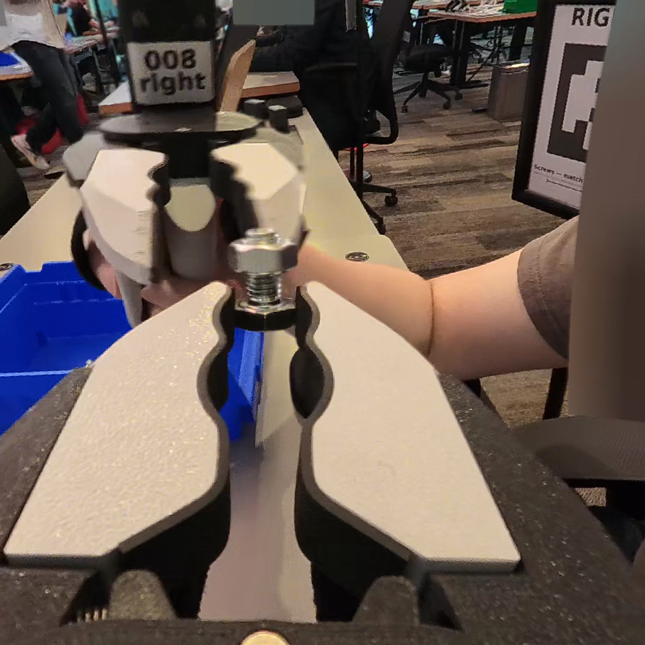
Question: Roughly how far is the spot at pixel <372, 553> from the silver bolt at <263, 287> in the actual scene? Round it.
Answer: Measured point to point, the spot at pixel <372, 553> and the silver bolt at <263, 287> are 3 inches apart.

Question: Roughly how far is the silver hex nut at <263, 250> from the spot at pixel <240, 488> in the actual scene? Round it.
Answer: Measured point to point, the silver hex nut at <263, 250> and the spot at pixel <240, 488> are 13 inches apart.

Question: Roughly how far is the blue plastic bin at <13, 342> from the spot at pixel <1, 208> in the actual scene? Round it.
Answer: Measured point to point, the blue plastic bin at <13, 342> and the spot at pixel <1, 208> are 43 inches apart.

Question: Roughly how far is the spot at pixel <245, 504> from the spot at pixel <273, 516> in the actual scene? Round it.
Answer: Measured point to point, the spot at pixel <245, 504> and the spot at pixel <273, 516> are 1 inch apart.

Question: Roughly how far is the spot at pixel <243, 315> from the spot at pixel <226, 445> in the actual scene? Round it.
Answer: Measured point to point, the spot at pixel <243, 315> and the spot at pixel <226, 445> are 2 inches apart.

